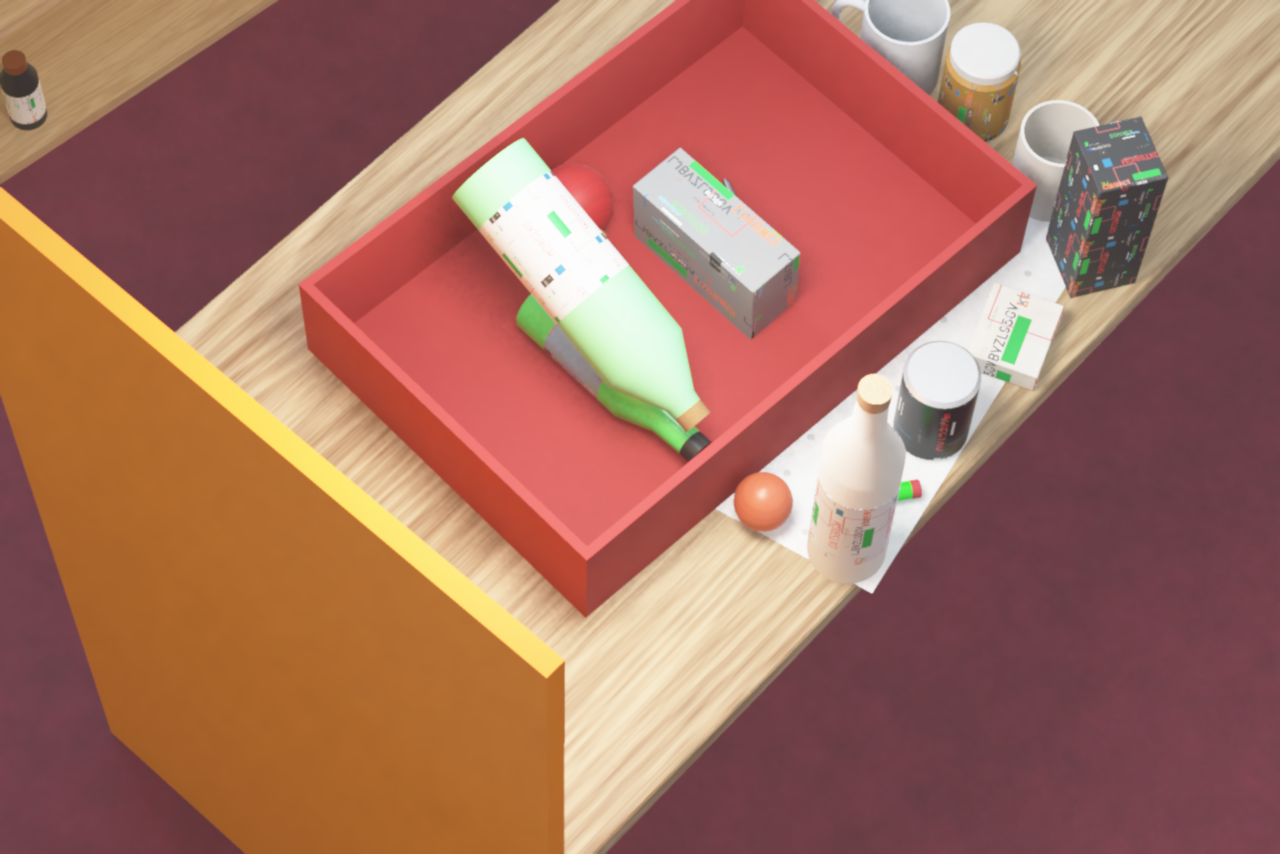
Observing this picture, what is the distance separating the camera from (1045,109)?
2972 millimetres

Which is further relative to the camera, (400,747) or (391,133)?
(391,133)

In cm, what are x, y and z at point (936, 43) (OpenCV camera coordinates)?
(30.0, -38.8, 300.3)

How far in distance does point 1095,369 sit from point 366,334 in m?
1.148

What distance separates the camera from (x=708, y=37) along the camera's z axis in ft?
10.104

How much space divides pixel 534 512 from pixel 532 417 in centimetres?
19.9

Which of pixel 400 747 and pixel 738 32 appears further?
pixel 738 32

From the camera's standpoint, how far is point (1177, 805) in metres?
3.425

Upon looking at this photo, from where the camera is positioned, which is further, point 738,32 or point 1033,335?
point 738,32

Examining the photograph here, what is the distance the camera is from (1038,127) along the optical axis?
2.997m

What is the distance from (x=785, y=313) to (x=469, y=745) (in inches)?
26.93

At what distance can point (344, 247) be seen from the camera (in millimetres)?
2979

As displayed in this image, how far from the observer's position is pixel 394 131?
3862mm

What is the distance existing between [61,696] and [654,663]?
984mm

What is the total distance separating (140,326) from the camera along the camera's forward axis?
2336mm

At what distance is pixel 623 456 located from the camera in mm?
2865

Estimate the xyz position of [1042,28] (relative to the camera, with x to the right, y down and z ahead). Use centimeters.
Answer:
(42.5, -42.0, 313.4)

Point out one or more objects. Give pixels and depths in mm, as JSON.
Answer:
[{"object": "can", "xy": [937, 400], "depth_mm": 2780}, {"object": "ball", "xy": [763, 501], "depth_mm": 2787}]
